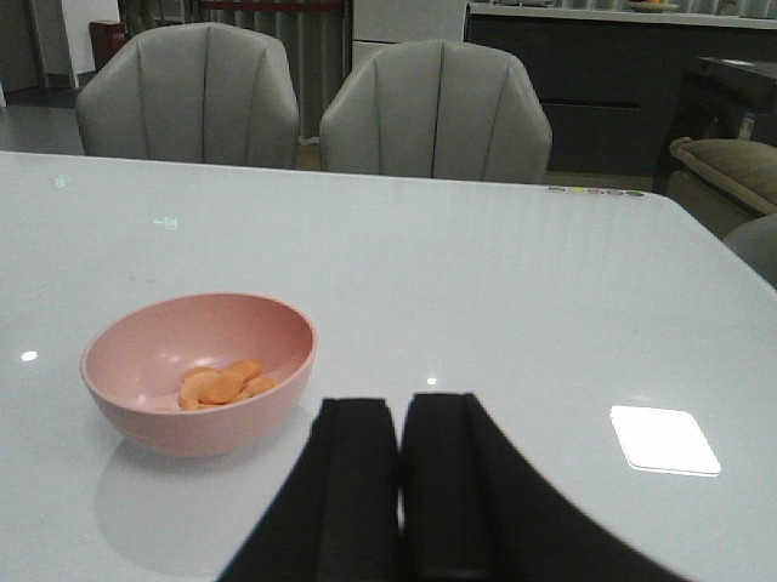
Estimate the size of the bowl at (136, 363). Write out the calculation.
True size ≈ 12.1 cm
Edges: (81, 375), (308, 375)
Size in pixels = 308 − 81 = 227 px
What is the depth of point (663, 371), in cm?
46.6
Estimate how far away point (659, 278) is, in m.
0.619
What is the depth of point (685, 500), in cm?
34.7
